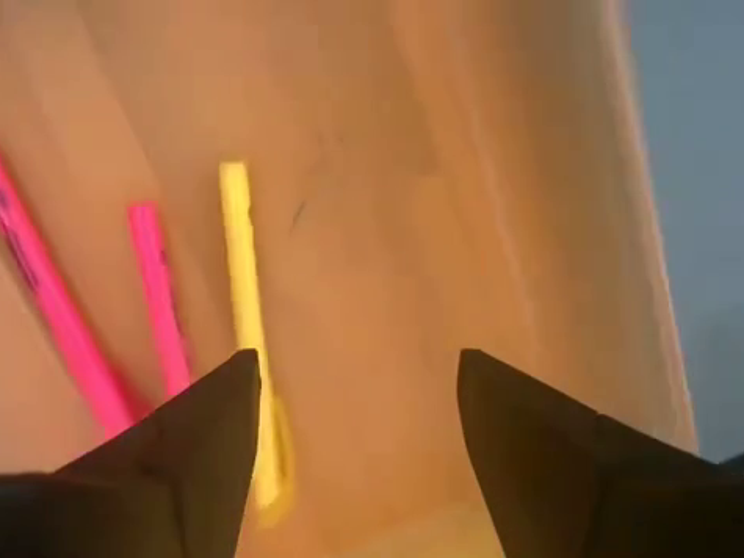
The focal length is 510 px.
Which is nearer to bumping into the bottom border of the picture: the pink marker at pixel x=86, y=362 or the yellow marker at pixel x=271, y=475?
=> the yellow marker
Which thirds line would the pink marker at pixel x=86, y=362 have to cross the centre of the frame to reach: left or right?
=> right
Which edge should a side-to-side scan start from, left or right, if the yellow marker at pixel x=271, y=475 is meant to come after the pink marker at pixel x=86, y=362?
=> left
